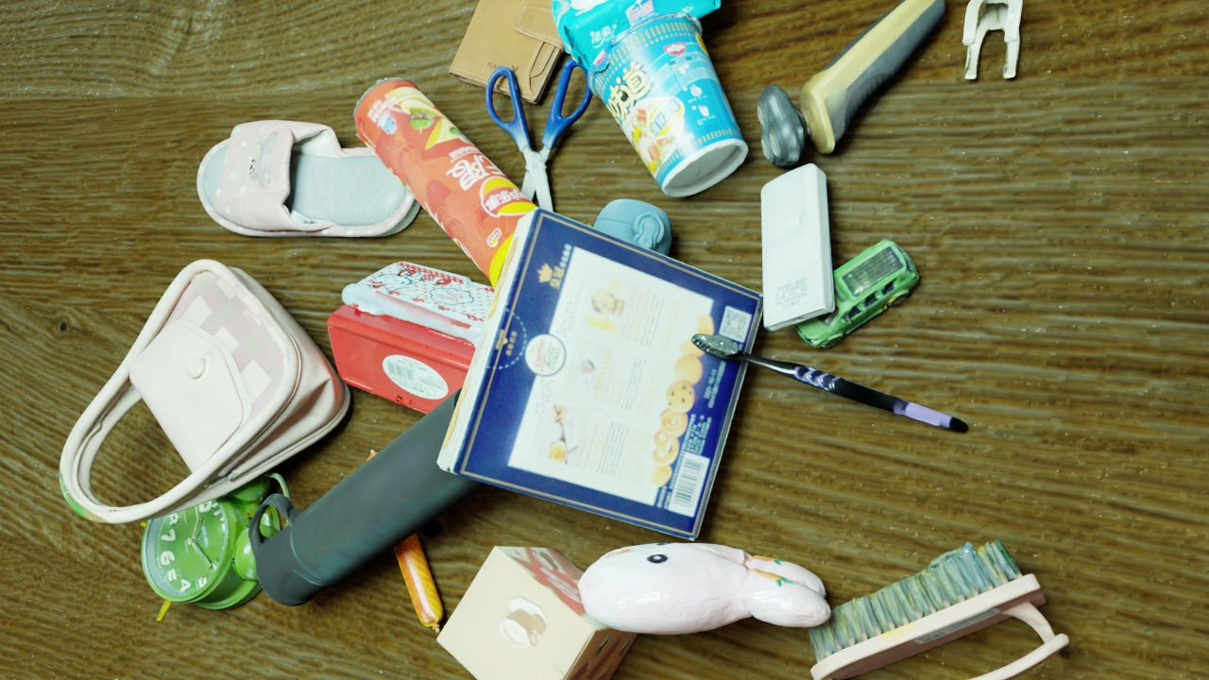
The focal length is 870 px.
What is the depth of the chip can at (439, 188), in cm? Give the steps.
Edges: (366, 91), (508, 250)
Physical span across the line of sight ≈ 17.7 cm
Apparent span = √((508 − 366)² + (250 − 91)²) = 213 px
Distance = focal length × physical span / apparent span = 870 × 17.7 / 213 = 72.3 cm
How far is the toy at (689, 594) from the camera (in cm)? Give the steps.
Edges: (578, 588), (825, 588)
Physical span across the line of sight ≈ 15.9 cm
Apparent span = 825 − 578 = 247 px
Distance = focal length × physical span / apparent span = 870 × 15.9 / 247 = 56.0 cm
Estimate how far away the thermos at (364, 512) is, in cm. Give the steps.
Edges: (262, 588), (465, 477)
Physical span across the line of sight ≈ 17.6 cm
Apparent span = √((465 − 262)² + (588 − 477)²) = 231 px
Distance = focal length × physical span / apparent span = 870 × 17.6 / 231 = 66.3 cm
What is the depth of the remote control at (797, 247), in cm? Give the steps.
Edges: (795, 168), (800, 322)
Physical span across the line of sight ≈ 10.8 cm
Apparent span = √((800 − 795)² + (322 − 168)²) = 154 px
Distance = focal length × physical span / apparent span = 870 × 10.8 / 154 = 61.0 cm
